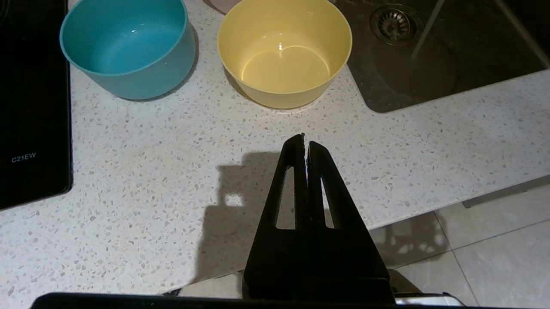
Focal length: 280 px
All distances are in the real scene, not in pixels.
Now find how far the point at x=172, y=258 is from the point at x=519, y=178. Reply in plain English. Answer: Estimated: 32.1 cm.
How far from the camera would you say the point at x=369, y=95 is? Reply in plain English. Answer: About 29.2 cm.
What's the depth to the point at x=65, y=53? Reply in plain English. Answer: Depth: 24.1 cm.
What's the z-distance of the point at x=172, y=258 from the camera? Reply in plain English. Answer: About 23.9 cm from the camera.
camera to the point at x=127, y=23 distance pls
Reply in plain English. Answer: Its depth is about 30.6 cm.
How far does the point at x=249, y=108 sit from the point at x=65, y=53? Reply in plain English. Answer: Around 16.9 cm, point to point.
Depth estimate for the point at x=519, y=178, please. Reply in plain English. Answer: 25.5 cm from the camera.
